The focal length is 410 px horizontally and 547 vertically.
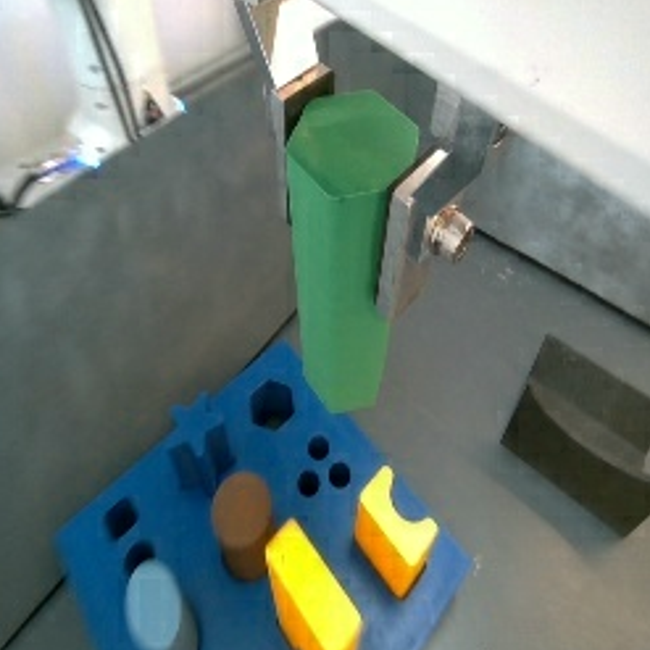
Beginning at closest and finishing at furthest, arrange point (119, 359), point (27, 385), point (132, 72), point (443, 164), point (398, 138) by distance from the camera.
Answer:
1. point (443, 164)
2. point (398, 138)
3. point (27, 385)
4. point (119, 359)
5. point (132, 72)

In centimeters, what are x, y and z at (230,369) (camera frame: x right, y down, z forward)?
(-10.2, 3.6, 44.5)

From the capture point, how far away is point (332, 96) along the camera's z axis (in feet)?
0.45

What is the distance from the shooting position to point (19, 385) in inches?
12.81

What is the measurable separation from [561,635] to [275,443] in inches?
10.30

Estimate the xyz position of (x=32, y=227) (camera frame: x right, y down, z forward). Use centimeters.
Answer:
(-24.4, -6.1, 33.9)

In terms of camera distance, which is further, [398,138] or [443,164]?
[398,138]

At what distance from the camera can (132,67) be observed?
0.49 meters

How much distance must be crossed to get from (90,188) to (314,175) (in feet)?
1.09

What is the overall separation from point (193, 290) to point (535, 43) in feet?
1.29

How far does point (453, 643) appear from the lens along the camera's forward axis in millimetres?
326

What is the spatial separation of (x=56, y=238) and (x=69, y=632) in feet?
0.80

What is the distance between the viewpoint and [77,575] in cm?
29.8

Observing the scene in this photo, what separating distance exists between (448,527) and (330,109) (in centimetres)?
32.7

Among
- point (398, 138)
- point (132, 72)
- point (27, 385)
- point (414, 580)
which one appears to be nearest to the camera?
point (398, 138)

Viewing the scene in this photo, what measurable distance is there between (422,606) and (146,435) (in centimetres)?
26.8

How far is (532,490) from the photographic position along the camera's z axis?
15.52 inches

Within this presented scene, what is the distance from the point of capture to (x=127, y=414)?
1.242 feet

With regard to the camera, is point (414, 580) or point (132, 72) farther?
point (132, 72)

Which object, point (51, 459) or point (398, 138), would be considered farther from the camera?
point (51, 459)

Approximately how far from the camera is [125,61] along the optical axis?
1.584ft

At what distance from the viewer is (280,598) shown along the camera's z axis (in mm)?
234

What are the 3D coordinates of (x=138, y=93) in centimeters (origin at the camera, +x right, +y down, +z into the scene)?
(-23.2, -21.6, 50.7)
